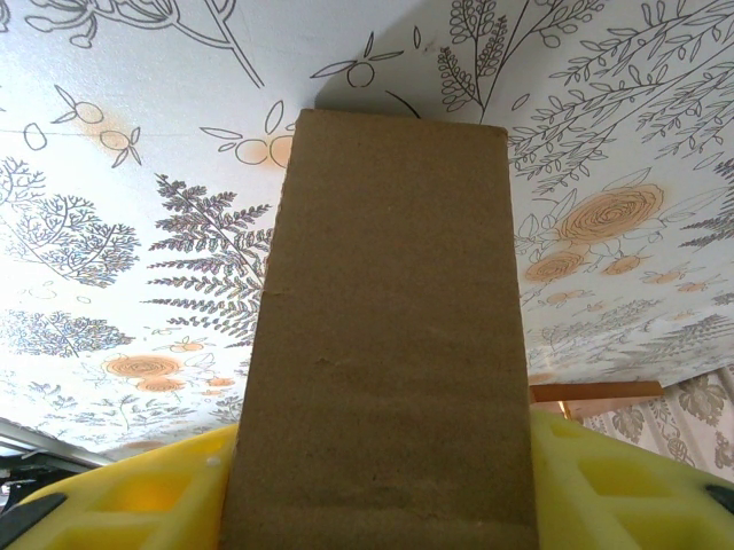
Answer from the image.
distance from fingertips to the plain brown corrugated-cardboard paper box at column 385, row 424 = 0.7 in.
